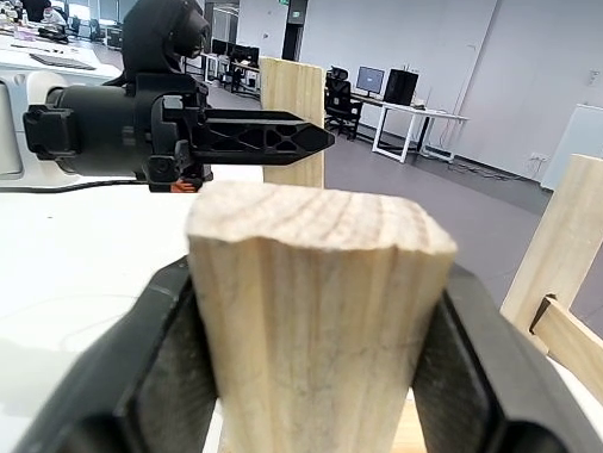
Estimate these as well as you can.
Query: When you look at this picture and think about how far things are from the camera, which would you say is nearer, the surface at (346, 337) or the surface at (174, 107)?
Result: surface at (346, 337)
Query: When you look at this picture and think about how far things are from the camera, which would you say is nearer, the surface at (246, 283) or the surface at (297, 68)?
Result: surface at (246, 283)
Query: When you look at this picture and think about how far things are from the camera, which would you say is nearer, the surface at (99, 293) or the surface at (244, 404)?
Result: surface at (244, 404)
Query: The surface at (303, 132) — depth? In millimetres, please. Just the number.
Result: 209
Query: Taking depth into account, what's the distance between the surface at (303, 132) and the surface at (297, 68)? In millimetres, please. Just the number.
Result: 40
